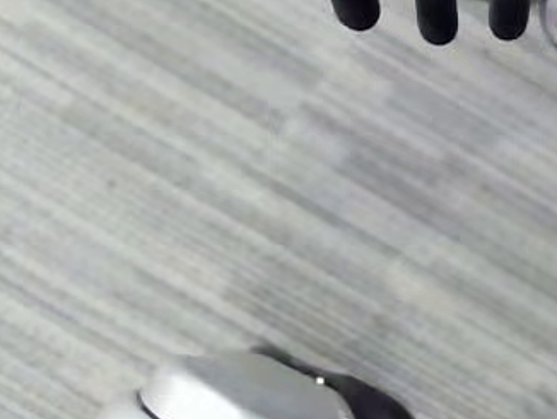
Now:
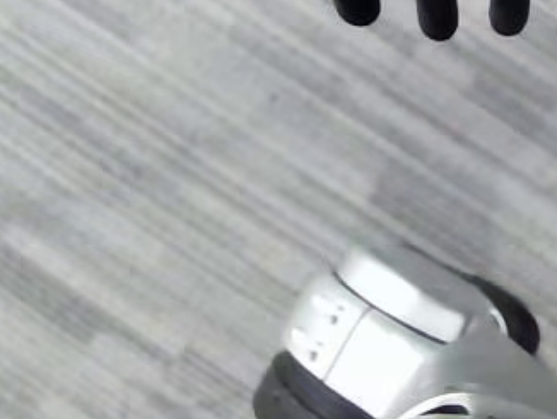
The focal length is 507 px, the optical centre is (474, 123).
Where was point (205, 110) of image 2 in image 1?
[26, 202]
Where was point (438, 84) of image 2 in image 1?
[308, 161]
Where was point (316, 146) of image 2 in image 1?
[162, 236]
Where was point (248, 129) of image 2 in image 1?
[78, 221]
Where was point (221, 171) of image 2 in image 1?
[38, 274]
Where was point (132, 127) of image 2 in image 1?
out of view
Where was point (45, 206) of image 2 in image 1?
out of view
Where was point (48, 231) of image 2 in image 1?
out of view
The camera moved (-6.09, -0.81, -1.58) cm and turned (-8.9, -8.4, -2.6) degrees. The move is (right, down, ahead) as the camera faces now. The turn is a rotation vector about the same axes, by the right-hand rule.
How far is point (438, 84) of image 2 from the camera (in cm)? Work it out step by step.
Same point in image 1: (308, 161)
Lens distortion: small
Corrected for the turn = (308, 161) rotated by (8.9, 8.4, 2.6) degrees = (387, 76)
Parallax in x = 387 - 438 = -51 px
Pixels from centre = 387 - 474 = -87 px
Depth = (focal length * move right - pixels from centre * move ahead) / parallax = (507 * (-6.09) - (-87) * (-1.58)) / (-51) = (-3087.63 - 137.46) / (-51) = -3225.09 / (-51) = 63.2 cm
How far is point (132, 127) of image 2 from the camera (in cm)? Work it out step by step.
Same point in image 1: out of view, so can't triangulate
Estimated depth ≈ 56.4 cm
